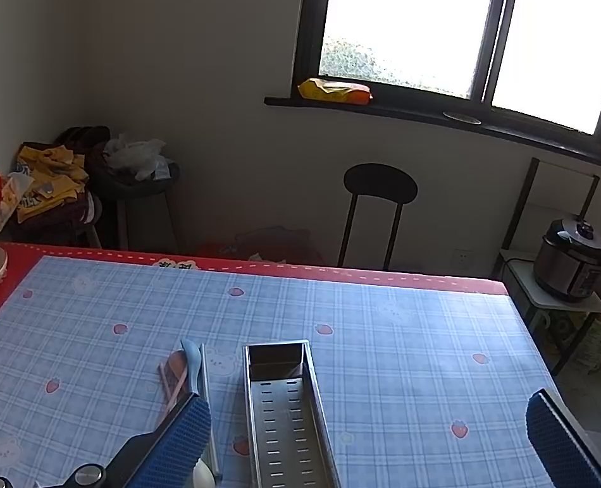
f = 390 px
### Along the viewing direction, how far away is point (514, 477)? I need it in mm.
about 390 millimetres

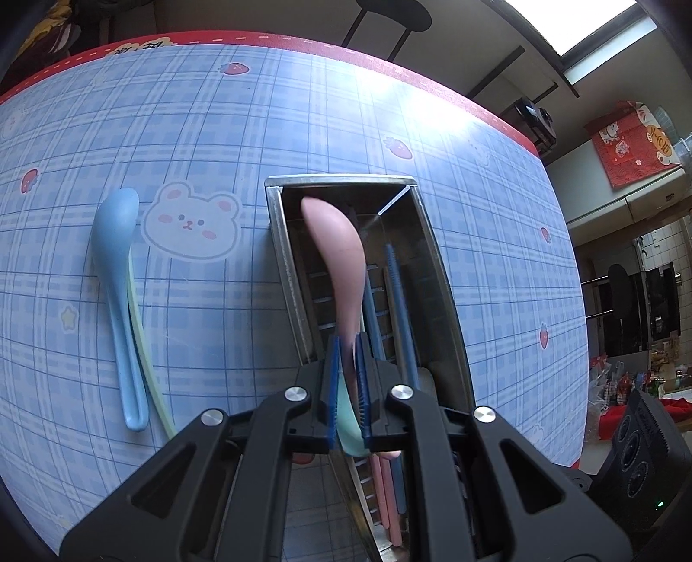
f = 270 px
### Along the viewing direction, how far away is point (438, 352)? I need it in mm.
about 161 millimetres

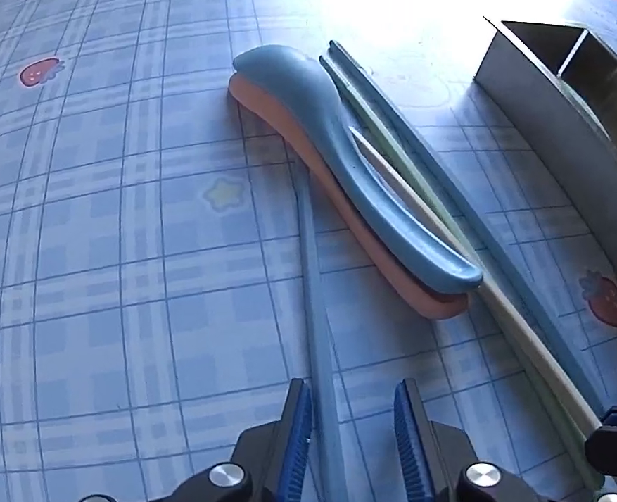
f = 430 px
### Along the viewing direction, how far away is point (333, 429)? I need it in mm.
about 125 millimetres

